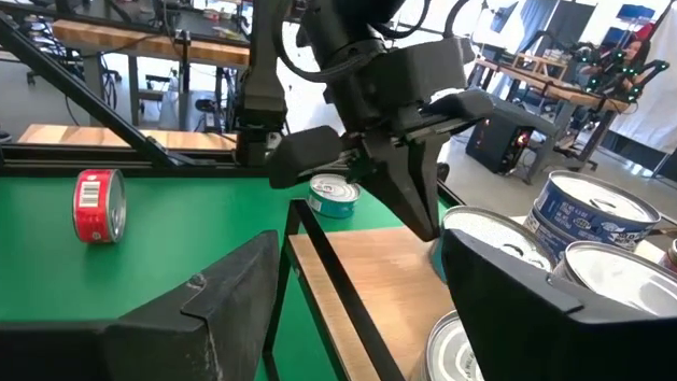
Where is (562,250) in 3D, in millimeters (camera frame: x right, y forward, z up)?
(190, 297, -51)

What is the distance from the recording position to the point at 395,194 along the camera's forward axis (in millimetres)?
262

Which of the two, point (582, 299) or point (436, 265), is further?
point (436, 265)

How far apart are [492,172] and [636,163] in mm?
2477

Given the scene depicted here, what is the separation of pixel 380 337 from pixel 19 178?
22.29 inches

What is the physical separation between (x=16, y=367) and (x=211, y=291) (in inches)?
1.31

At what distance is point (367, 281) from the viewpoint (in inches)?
9.56

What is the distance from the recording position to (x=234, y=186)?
0.575 metres

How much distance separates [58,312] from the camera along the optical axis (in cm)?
32.6

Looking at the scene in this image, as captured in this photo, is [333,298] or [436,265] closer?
[333,298]

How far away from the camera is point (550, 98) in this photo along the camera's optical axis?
3334mm

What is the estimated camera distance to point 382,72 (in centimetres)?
23.0

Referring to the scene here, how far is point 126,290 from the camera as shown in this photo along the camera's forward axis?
363mm

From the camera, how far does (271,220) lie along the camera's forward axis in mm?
519

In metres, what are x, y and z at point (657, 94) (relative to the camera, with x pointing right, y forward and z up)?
(3.771, 4.140, 1.139)

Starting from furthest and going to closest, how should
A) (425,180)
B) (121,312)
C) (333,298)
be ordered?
1. (121,312)
2. (425,180)
3. (333,298)

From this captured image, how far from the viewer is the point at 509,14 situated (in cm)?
391.2

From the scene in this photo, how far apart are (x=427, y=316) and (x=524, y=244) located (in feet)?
0.342

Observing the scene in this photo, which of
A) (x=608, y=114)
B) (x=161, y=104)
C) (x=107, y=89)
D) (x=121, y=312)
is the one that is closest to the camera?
(x=121, y=312)

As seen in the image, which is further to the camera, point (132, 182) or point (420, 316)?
point (132, 182)

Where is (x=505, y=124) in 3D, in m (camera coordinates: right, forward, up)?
(1.544, 3.245, 0.613)

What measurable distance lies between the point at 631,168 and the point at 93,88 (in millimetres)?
5460

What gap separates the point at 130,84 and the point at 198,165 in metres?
2.389
